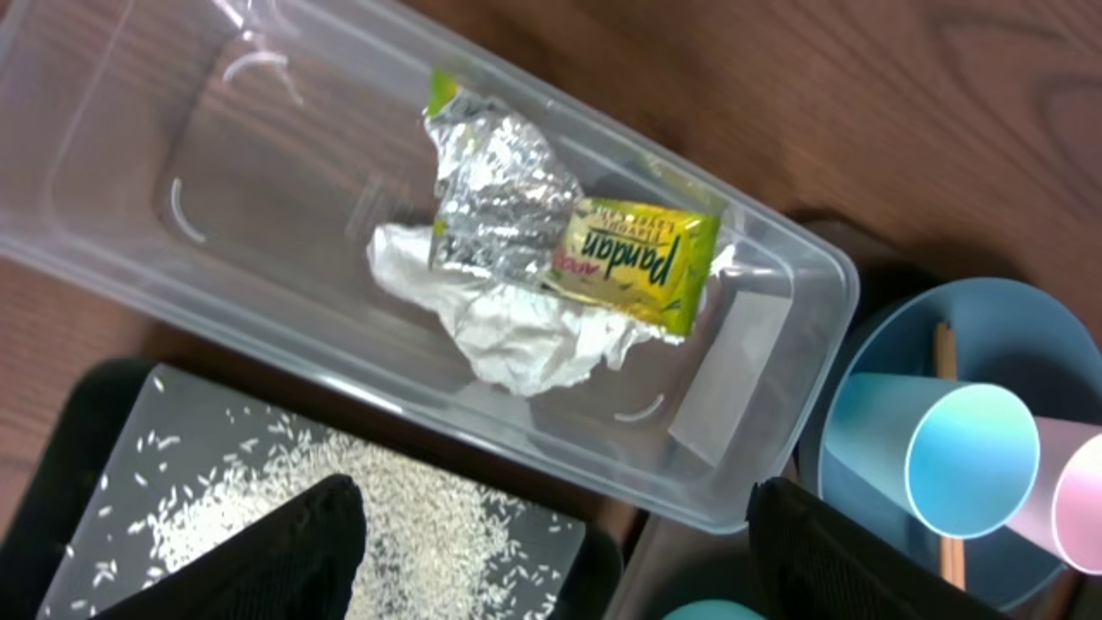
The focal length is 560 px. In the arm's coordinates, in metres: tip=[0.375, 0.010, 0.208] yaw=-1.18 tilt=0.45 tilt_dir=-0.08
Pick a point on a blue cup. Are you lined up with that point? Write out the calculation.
Blue cup: pixel (966, 457)
Spot straight below the gripper: (470, 352)
Gap right in the picture ≈ 0.258 m
Gap up in the picture ≈ -0.054 m
Picture right, in the arm's axes = (cos(yaw), sin(yaw)) = (cos(-1.18), sin(-1.18)) = (0.381, -0.925)
Picture up, in the arm's axes = (-sin(yaw), cos(yaw)) = (0.925, 0.381)
Move = gap right × picture right + gap up × picture up = 0.258 × (0.381, -0.925) + (-0.054) × (0.925, 0.381) = (0.048, -0.259) m
Goal = tip + move = (0.375, 0.010) + (0.048, -0.259) = (0.423, -0.249) m
Length of the move = √(0.048² + (-0.259)²) = 0.263 m
Lined up (within 0.02 m)? 0.263 ≥ 0.02, so no
